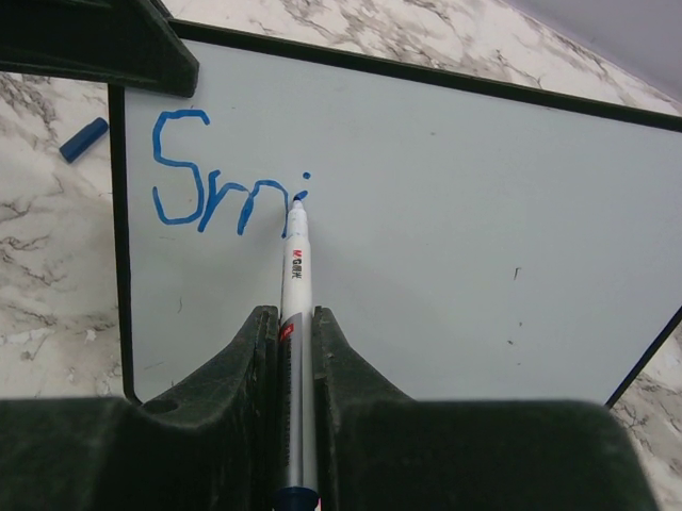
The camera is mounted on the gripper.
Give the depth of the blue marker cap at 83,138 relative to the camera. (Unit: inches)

12.9 inches

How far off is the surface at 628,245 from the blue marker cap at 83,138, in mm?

352 millimeters

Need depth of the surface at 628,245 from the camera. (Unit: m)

0.232 meters

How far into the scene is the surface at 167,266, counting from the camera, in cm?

20.8 centimeters

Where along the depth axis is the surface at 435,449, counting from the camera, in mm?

33 millimeters

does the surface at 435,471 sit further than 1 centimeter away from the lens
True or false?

true

